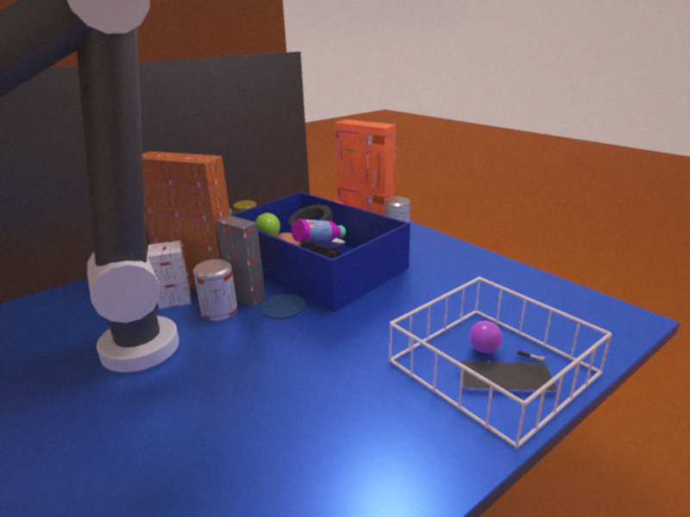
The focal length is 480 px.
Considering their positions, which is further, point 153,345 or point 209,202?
point 209,202

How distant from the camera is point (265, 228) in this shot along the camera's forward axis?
1156mm

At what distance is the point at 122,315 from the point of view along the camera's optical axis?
0.807 meters

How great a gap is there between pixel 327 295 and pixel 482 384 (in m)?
0.366

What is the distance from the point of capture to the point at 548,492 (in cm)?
130.2

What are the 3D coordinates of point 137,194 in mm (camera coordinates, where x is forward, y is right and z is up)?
(774, -334, 103)

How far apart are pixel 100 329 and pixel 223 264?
28.2 cm

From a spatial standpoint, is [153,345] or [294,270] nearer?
[153,345]

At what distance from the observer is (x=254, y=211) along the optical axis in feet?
4.096

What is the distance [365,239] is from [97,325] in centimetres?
64.0

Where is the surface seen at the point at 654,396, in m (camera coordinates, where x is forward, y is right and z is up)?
(1.616, 1.039, -0.465)

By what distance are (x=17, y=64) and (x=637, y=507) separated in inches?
63.72

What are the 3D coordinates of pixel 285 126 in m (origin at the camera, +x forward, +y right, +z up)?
(1.722, -0.215, 0.474)

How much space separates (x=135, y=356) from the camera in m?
0.836

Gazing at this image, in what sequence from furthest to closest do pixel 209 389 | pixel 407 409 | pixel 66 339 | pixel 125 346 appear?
pixel 66 339 > pixel 125 346 > pixel 209 389 > pixel 407 409

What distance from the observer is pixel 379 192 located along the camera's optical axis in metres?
1.351

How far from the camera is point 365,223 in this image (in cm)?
121.7

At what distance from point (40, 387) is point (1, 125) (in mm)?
768

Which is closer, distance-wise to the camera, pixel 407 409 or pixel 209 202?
pixel 407 409

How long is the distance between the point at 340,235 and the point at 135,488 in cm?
68.5

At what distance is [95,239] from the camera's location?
0.782 m

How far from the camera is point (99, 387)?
2.675 feet

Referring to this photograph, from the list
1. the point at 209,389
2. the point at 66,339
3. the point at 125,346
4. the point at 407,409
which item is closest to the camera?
the point at 407,409
